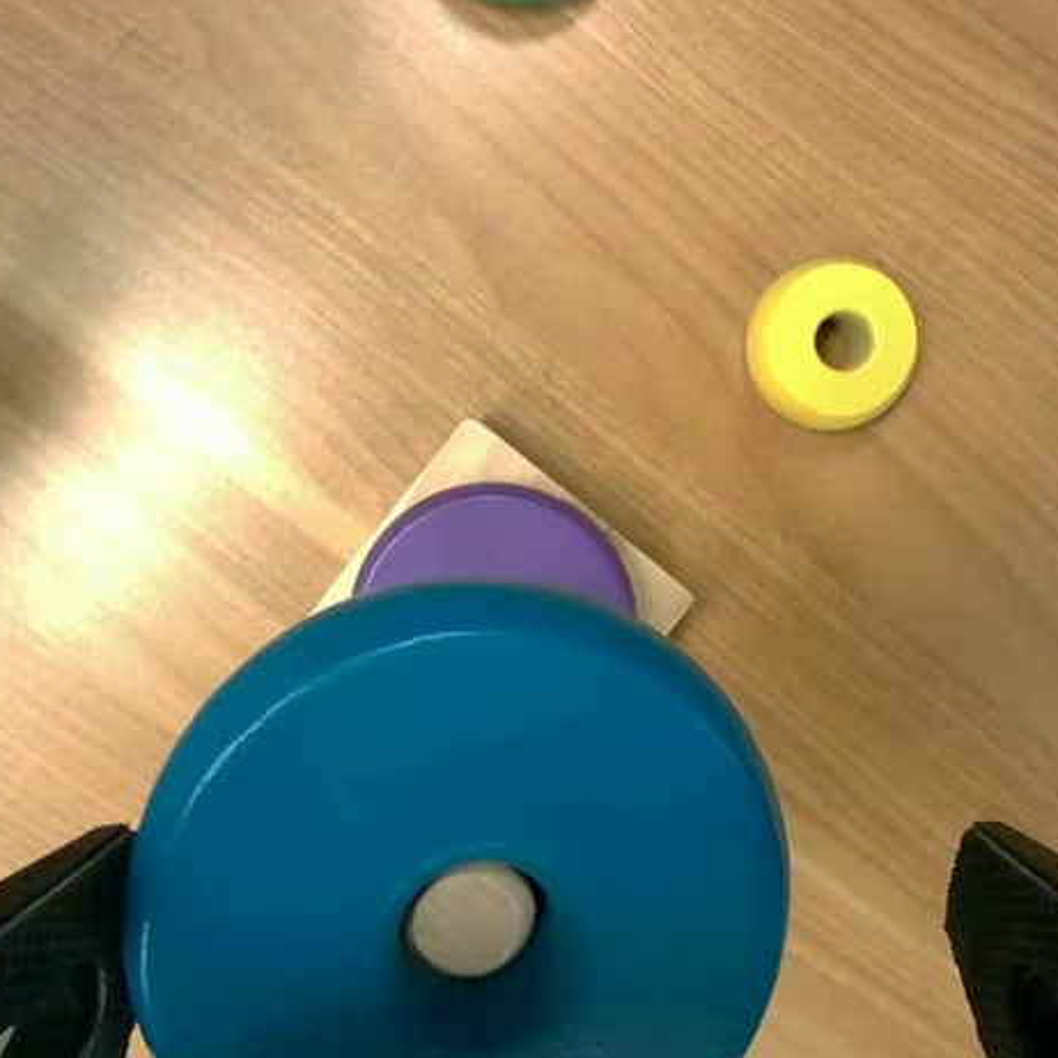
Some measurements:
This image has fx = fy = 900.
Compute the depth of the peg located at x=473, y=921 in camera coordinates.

83 mm

